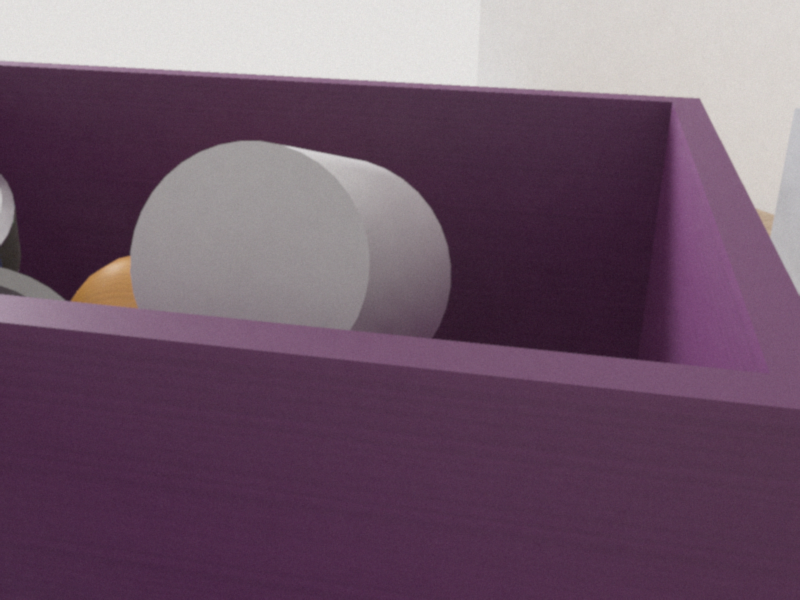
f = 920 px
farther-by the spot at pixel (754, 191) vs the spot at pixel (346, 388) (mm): 3691
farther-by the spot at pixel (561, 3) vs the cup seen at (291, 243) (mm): 4549
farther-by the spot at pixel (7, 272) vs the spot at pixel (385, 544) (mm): 144
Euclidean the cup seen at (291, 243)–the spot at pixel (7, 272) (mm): 142
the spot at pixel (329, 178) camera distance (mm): 222
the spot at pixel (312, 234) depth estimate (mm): 223
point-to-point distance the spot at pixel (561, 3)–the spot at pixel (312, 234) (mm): 4875
